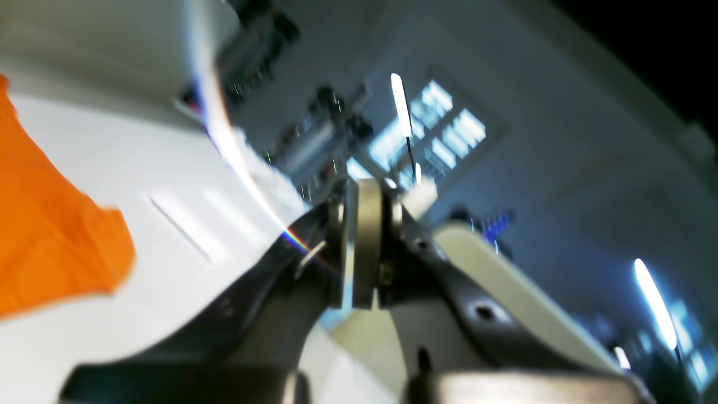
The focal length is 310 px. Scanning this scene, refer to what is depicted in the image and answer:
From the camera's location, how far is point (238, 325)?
2.20 inches

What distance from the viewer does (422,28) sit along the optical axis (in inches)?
70.24
